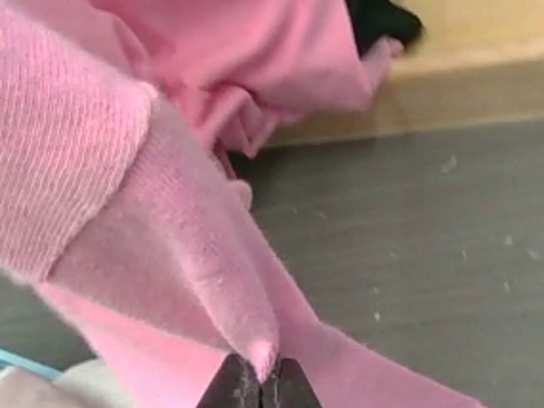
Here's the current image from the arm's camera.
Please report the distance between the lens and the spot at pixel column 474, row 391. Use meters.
0.389 meters.

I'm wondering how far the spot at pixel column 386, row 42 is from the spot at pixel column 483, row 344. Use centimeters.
21.4 centimeters.

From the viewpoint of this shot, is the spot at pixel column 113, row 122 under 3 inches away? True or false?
False.

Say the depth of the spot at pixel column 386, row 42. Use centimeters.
50.8 centimeters.

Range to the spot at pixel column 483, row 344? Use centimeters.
40.2 centimeters.

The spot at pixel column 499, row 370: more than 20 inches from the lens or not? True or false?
False.

